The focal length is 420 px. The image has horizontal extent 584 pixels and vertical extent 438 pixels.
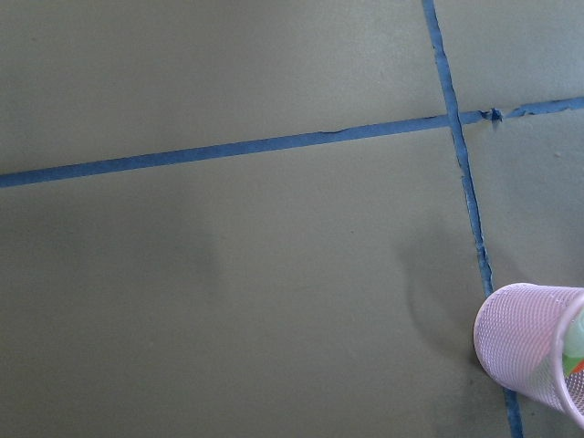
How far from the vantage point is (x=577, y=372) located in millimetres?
297

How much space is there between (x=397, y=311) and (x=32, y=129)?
1.030ft

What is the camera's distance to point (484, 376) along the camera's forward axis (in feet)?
1.06

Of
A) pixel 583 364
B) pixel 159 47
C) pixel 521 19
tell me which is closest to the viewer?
pixel 583 364

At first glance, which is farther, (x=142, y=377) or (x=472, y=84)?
(x=472, y=84)

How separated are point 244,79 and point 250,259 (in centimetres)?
14.4

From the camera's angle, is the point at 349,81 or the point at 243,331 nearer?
the point at 243,331

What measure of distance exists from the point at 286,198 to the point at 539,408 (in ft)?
0.83

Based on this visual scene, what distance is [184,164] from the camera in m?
0.33

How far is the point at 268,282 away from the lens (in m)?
0.32

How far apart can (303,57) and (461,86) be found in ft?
0.44

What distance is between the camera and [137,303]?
315 millimetres

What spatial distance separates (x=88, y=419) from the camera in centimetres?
30.3

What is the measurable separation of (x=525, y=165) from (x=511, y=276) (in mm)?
92

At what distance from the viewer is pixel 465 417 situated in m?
0.32

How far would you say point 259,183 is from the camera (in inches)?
13.06

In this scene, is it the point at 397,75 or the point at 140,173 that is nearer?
the point at 140,173

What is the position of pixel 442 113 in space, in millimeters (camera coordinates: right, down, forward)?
(123, -88, 348)

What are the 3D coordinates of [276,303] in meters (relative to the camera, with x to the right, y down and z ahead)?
(-0.012, 0.062, 0.321)

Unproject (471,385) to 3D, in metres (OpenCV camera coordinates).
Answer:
(0.136, 0.125, 0.322)

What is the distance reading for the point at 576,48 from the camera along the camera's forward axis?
1.190 ft

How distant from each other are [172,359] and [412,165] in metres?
0.24

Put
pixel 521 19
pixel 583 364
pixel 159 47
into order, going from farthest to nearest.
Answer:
pixel 521 19
pixel 159 47
pixel 583 364
